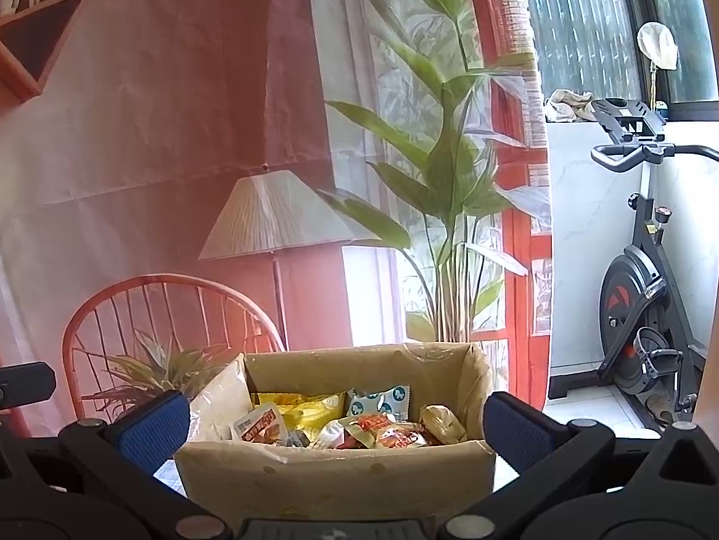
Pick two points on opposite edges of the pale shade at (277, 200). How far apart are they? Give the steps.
Physical span ~ 11.8 cm
Edge pixels: (274, 171), (284, 248)
Apparent span = sqrt((284 - 274)**2 + (248 - 171)**2) = 78 px
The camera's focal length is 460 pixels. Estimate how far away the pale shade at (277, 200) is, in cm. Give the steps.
Distance from the camera = focal length * physical span / apparent span = 460 * 11.8 / 78 = 69.6 cm
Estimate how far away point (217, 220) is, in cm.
68.4
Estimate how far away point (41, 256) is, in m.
0.66
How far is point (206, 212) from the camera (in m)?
0.68
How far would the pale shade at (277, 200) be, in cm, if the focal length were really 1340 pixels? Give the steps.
Distance from the camera = focal length * physical span / apparent span = 1340 * 11.8 / 78 = 202.7 cm
